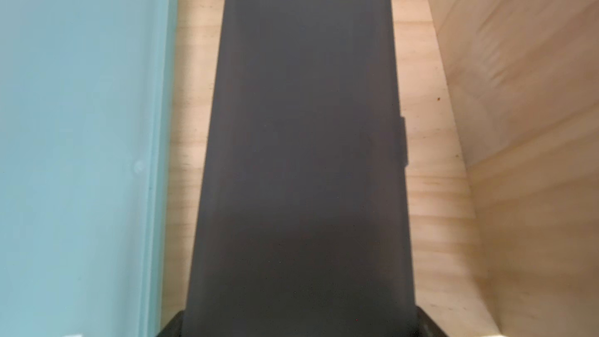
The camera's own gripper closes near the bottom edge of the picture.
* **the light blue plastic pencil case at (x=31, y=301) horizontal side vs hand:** left
